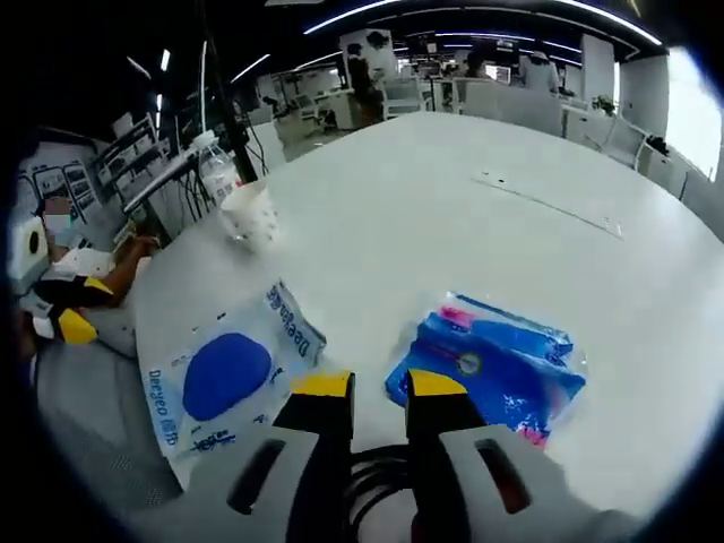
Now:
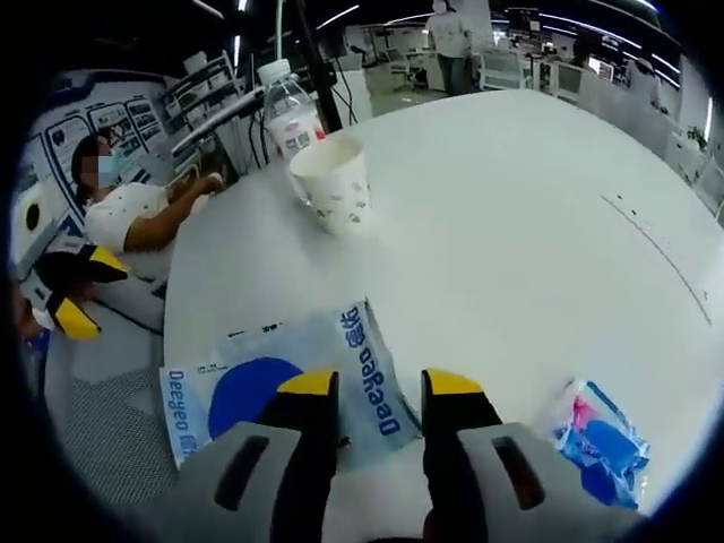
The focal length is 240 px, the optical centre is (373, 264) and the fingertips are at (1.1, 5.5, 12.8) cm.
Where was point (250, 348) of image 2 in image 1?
[208, 334]
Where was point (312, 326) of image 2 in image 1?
[248, 305]
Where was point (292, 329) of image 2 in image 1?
[235, 312]
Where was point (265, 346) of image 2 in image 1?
[219, 329]
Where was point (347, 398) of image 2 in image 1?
[277, 343]
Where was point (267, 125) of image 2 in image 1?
[203, 180]
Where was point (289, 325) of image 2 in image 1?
[232, 310]
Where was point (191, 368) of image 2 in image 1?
[166, 364]
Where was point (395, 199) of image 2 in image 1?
[297, 221]
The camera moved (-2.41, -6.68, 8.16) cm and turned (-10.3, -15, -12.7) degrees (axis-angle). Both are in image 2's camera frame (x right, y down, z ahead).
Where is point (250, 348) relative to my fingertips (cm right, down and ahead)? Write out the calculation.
Match in image 1: (208, 334)
Lens distortion: large, but it mostly cancels out here
With the camera's turn undone = (208, 334) rotated by (10.3, 15, 12.7) degrees = (285, 258)
Shift in y = 258 - 348 = -90 px
Pixels from centre = 258 - 264 = -6 px
Depth = (focal length · move down - pixels from centre · move ahead) / shift = (240 · (-6.68) - (-6) · 8.16) / (-90) = (-1603.2 - (-48.96)) / (-90) = -1554.24 / (-90) = 17.3 cm
Right of the camera ≈ -10.3 cm
Down from the camera ≈ 7.0 cm
From the fingertips = (right, down, depth) - fingertips = (-10.3, 7.0, 17.3) - (1.1, 5.5, 12.8) = (-11.4, 1.5, 4.5) cm
Would closing now pinch that exact spot? no
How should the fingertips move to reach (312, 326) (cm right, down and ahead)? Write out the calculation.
Match in image 1: (248, 305)
Lens distortion: large, but it mostly cancels out here
With the camera's turn undone = (248, 305) rotated by (10.3, 15, 12.7) degrees = (319, 241)
Shift in y = 241 - 326 = -85 px
Pixels from centre = 241 - 264 = -23 px
Depth = (focal length · move down - pixels from centre · move ahead) / shift = (240 · (-6.68) - (-23) · 8.16) / (-85) = (-1603.2 - (-187.68)) / (-85) = -1415.52 / (-85) = 16.7 cm
Right of the camera ≈ -4.4 cm
Down from the camera ≈ 4.5 cm
From the fingertips = (right, down, depth) - fingertips = (-4.4, 4.5, 16.7) - (1.1, 5.5, 12.8) = (-5.5, -1.0, 3.9) cm
Would closing now pinch that exact spot? no
